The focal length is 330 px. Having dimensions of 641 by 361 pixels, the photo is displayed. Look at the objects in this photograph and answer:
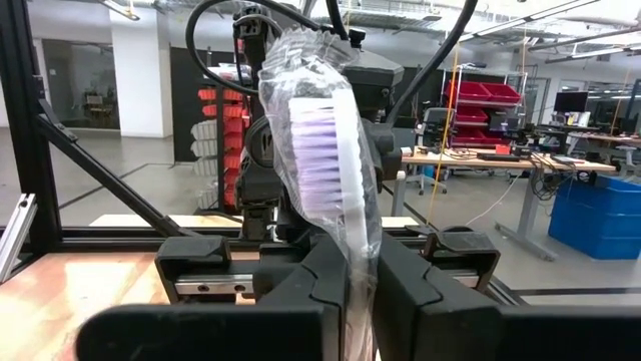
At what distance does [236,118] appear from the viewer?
2502mm

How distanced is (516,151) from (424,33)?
129.83 inches

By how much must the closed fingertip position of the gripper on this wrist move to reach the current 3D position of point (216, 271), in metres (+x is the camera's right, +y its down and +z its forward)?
(-0.068, 0.030, 0.065)

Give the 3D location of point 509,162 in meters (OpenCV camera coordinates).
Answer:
(1.351, -0.138, 2.306)

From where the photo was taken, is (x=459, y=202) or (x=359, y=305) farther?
(x=459, y=202)

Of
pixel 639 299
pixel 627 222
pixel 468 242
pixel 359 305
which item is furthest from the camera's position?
pixel 627 222

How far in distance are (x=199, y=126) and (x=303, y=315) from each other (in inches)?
108.95

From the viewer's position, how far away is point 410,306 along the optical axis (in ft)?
0.194

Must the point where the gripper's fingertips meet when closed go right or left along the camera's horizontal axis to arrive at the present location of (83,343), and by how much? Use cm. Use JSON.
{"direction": "left", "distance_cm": 3.6}

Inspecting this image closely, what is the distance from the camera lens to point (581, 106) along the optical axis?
14.682ft

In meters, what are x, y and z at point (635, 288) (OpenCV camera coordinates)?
(2.132, 0.722, 2.168)

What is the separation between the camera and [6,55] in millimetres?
478

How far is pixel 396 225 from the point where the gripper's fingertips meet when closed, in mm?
645

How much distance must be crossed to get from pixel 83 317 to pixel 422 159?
2.127 m

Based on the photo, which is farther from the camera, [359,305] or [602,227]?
[602,227]

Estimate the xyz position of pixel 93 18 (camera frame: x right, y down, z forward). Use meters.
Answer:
(-3.338, -2.388, 4.649)

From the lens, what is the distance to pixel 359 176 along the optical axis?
8.4 cm

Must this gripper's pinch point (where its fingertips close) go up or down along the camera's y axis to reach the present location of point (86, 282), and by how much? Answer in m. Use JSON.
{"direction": "down", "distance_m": 0.133}

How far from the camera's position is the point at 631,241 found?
2527 millimetres

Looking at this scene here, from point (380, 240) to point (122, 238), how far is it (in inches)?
25.21

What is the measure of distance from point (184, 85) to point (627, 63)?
21.848 ft

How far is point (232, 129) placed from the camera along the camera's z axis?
8.284 feet

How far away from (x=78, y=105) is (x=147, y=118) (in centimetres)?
103.1

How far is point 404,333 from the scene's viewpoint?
0.063 m

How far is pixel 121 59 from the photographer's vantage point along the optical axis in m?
4.858

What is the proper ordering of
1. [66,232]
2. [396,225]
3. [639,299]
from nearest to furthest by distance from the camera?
1. [66,232]
2. [396,225]
3. [639,299]

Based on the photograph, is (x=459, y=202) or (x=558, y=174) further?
(x=459, y=202)
